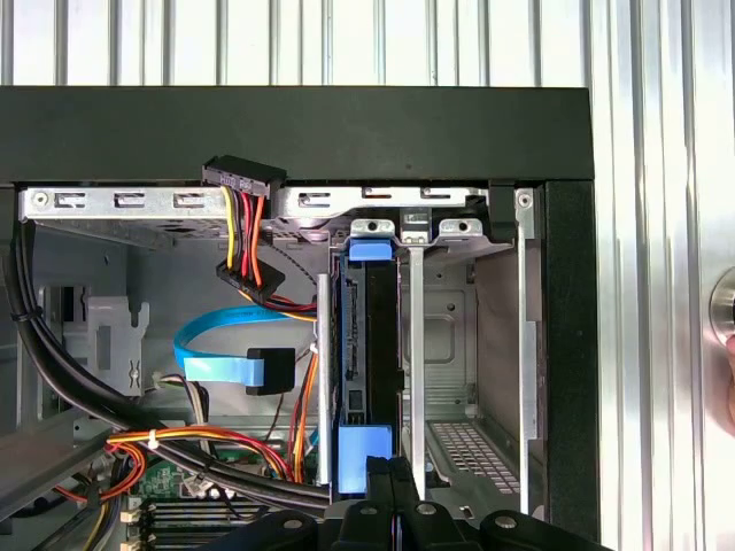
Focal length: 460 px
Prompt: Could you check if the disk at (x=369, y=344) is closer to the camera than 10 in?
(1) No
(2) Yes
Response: 2

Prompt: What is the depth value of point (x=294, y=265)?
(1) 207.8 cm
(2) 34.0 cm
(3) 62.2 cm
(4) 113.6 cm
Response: 2

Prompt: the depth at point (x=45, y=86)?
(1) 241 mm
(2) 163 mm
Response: 2

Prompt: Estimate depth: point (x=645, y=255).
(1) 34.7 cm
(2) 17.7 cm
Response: 1

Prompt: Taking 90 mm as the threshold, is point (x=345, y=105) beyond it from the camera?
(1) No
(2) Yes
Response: 2

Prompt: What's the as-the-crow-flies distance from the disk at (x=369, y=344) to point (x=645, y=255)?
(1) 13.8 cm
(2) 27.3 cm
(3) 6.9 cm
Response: 2

